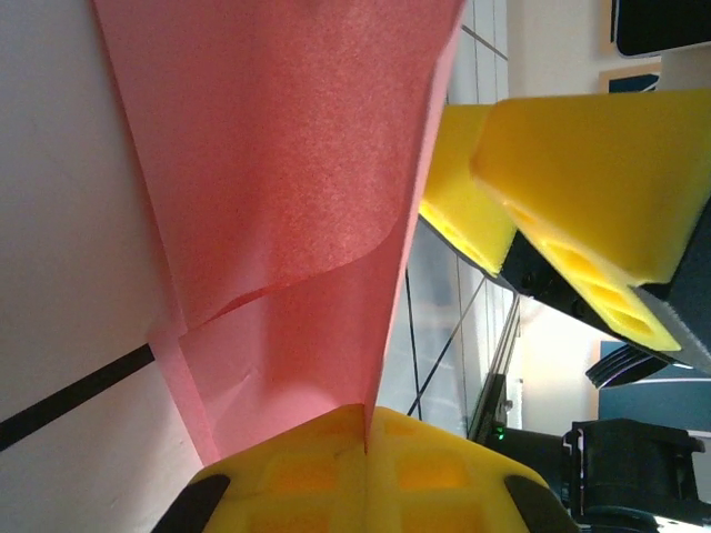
Can you tell how far the pink-red paper at pixel x=213, y=72 is from the camera?
A) 17.3 cm
B) 9.2 cm
=> B
which direction should the robot hand go, and how much, to face the pink-red paper at pixel x=213, y=72 straight on
A) right: 3.1 cm and down: 6.8 cm
B) left: 3.1 cm and down: 6.8 cm
C) right: 3.1 cm and up: 6.8 cm
D) left: 3.1 cm and up: 6.8 cm
=> D
